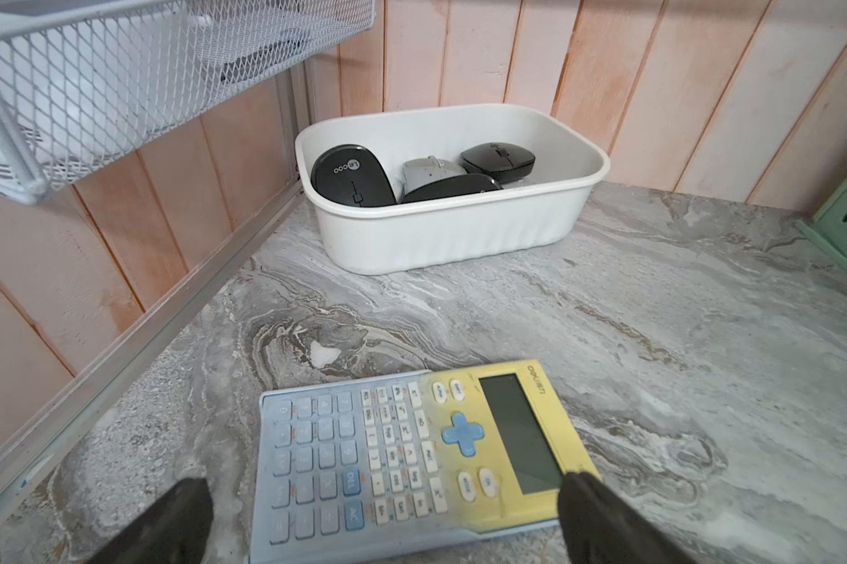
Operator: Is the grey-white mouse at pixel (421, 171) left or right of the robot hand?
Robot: right
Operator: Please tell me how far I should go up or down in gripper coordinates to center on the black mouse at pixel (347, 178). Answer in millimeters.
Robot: up: 21
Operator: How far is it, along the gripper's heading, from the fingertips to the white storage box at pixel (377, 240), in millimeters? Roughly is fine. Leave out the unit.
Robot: 186
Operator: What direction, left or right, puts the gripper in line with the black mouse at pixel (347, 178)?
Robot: left
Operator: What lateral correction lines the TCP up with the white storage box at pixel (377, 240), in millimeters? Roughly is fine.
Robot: left: 5
